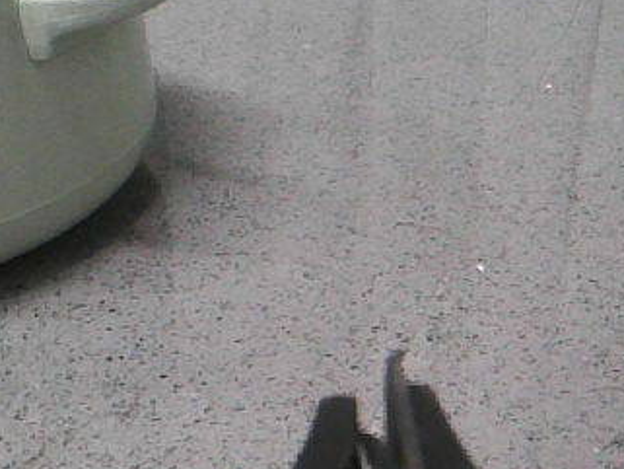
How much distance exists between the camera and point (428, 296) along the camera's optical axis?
1.311 ft

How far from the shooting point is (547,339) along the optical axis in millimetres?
376

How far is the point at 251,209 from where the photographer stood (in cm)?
45.9

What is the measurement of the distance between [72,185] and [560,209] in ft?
0.742

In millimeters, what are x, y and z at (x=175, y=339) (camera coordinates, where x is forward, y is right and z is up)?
(379, -53, -41)

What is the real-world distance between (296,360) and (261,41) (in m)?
0.320

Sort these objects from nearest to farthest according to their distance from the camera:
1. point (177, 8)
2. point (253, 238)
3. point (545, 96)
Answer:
point (253, 238)
point (545, 96)
point (177, 8)

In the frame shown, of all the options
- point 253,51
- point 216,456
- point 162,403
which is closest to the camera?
point 216,456

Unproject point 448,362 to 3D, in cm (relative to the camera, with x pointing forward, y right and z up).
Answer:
(36.6, 5.2, -4.9)

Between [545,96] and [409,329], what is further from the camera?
[545,96]

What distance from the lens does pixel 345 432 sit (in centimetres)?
10.1

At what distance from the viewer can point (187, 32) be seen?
0.647 meters

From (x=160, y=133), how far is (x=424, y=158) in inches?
5.69

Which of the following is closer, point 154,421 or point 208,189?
point 154,421

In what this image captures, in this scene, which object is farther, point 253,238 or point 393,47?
point 393,47

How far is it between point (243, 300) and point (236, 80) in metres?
0.221

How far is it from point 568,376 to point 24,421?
0.648ft

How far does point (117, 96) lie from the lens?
0.412 metres

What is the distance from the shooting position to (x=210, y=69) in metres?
0.597

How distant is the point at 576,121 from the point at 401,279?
0.615ft

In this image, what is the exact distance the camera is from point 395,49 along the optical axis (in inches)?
24.62

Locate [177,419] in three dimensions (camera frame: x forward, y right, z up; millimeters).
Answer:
(343, -47, -65)

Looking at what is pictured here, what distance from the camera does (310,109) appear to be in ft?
1.805
